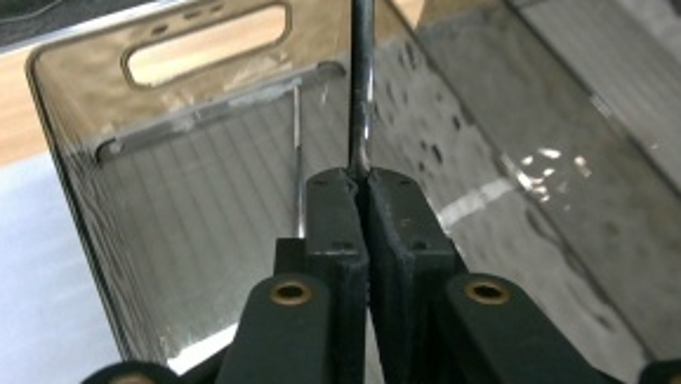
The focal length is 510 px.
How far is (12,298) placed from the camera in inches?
8.98

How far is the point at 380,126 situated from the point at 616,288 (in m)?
0.141

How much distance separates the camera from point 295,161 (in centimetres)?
27.3

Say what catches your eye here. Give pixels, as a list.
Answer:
- metal chopstick [361, 34]

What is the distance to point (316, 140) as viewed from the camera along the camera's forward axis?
0.280 metres

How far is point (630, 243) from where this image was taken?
0.760ft

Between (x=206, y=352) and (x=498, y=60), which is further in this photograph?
(x=498, y=60)

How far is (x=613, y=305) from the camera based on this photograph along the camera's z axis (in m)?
0.181

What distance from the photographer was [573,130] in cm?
23.4

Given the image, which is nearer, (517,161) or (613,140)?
(613,140)

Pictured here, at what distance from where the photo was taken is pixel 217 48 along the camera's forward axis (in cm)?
25.3

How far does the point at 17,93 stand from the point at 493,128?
27.9 cm

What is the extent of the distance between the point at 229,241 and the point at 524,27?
0.560ft

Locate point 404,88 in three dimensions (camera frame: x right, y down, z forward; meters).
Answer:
(0.030, -0.050, 0.247)

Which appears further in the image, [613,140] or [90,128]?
[90,128]

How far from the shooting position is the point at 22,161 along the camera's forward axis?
25.8 cm

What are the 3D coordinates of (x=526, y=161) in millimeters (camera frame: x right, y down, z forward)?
(97, -16, 272)

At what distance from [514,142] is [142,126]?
19.9 centimetres
